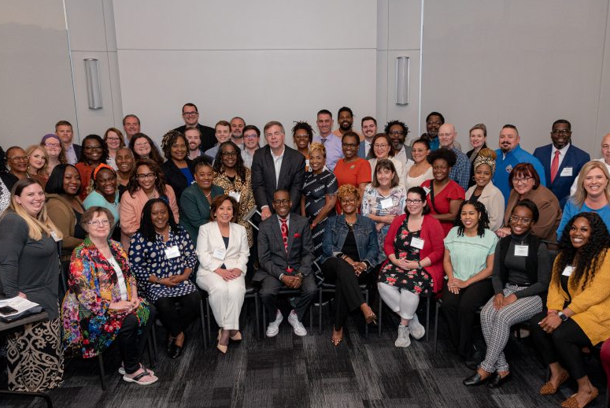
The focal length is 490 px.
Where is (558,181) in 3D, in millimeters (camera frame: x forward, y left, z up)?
(4956, -2657, 235)

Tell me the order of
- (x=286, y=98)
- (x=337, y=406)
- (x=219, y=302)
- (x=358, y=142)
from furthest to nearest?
(x=286, y=98), (x=358, y=142), (x=219, y=302), (x=337, y=406)

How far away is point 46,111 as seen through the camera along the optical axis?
6.71m

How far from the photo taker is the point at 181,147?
194 inches

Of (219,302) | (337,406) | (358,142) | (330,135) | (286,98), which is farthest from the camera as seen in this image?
(286,98)

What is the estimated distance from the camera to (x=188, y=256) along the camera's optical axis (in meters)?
4.01

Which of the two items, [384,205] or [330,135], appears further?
[330,135]

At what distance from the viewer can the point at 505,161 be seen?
15.8 feet

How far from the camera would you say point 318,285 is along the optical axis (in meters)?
4.17

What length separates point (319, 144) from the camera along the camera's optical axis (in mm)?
4744

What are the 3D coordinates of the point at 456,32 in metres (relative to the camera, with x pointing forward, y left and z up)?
(7.03, -2.22, 2.49)

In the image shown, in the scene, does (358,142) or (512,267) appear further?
(358,142)

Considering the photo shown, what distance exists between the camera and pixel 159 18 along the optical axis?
6871 millimetres

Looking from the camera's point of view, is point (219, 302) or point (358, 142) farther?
point (358, 142)

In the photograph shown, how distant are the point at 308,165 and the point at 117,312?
89.3 inches

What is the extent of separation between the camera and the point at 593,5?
638cm

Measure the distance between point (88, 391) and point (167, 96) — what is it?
15.1ft

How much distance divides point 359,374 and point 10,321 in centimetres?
225

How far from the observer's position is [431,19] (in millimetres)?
7083

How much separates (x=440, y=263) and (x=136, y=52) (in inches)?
205

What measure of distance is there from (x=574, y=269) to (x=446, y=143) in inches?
97.5

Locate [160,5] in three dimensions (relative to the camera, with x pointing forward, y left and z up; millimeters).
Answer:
(6839, 1958, 2700)

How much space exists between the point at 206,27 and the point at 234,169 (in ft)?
10.4
